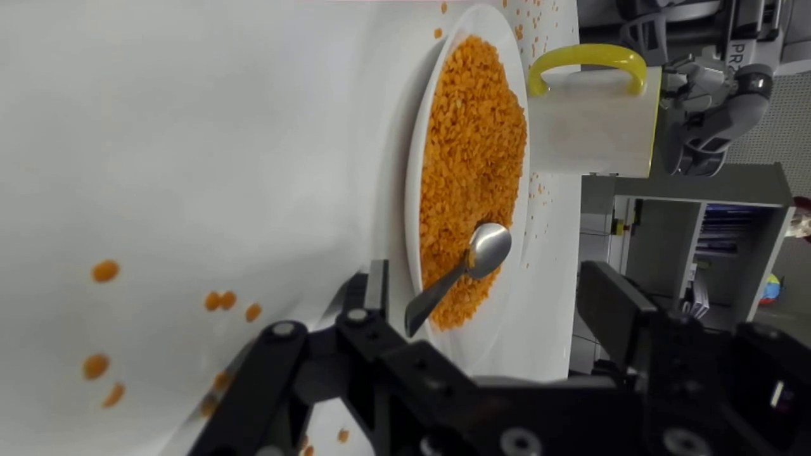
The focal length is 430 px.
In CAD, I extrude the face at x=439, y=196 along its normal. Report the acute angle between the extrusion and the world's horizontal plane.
79 degrees.
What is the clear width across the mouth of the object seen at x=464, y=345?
17.7cm.
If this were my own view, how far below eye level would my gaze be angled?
27 degrees.
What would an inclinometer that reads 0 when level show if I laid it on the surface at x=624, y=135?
87 degrees.
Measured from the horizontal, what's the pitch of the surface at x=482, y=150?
27 degrees.
